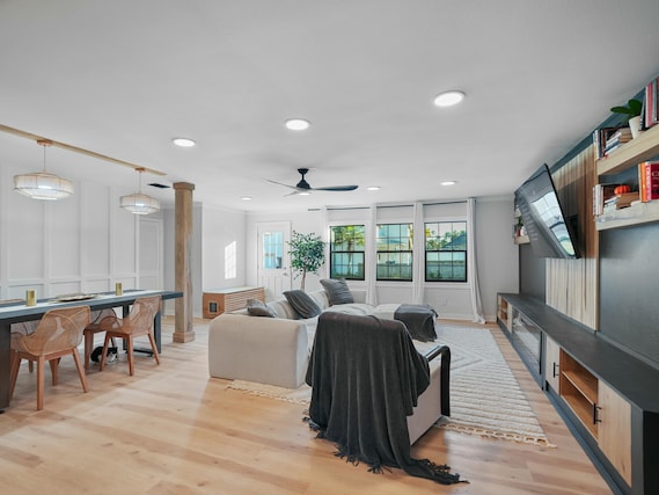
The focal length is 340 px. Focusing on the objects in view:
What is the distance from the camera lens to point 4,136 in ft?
10.0

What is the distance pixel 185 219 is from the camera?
5078mm

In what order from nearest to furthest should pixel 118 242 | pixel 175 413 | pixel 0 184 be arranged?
pixel 175 413 < pixel 0 184 < pixel 118 242

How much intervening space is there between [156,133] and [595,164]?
384cm

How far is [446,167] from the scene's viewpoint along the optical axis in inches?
170

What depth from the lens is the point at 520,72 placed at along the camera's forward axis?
206 cm

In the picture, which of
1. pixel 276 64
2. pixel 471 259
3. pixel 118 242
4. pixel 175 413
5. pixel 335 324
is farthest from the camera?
pixel 471 259

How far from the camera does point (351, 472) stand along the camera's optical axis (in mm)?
2101

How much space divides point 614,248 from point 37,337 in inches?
191

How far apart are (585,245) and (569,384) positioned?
1.31 meters

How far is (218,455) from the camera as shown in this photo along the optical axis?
2.24 m

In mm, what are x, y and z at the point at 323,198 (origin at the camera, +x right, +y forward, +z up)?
(-126, 6629, 948)

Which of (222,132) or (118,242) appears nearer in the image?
(222,132)

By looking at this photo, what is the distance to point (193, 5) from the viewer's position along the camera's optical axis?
4.72 feet

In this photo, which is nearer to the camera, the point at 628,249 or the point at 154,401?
the point at 628,249

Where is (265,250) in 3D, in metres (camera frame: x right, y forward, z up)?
(-1.60, 8.40, -0.09)

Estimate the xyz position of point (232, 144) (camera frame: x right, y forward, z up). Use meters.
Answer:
(-0.96, 3.30, 1.01)

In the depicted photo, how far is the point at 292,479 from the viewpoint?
6.61 ft

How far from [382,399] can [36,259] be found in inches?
192

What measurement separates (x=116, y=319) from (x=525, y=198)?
493cm

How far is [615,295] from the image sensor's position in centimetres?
275

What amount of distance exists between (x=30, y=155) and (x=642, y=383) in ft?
18.7
